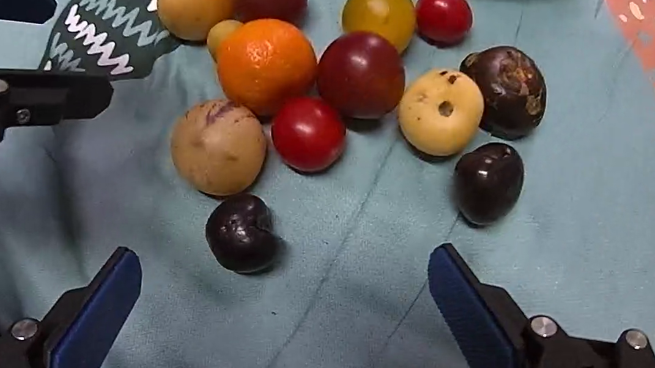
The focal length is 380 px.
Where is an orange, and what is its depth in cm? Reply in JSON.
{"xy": [265, 65], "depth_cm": 15.5}
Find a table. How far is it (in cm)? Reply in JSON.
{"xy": [596, 174], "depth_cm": 14.4}
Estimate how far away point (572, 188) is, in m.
0.145
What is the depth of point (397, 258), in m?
0.147
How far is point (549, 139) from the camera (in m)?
0.157
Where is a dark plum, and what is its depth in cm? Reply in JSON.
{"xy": [242, 231], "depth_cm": 14.4}
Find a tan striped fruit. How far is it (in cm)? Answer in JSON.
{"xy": [219, 147], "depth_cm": 14.5}
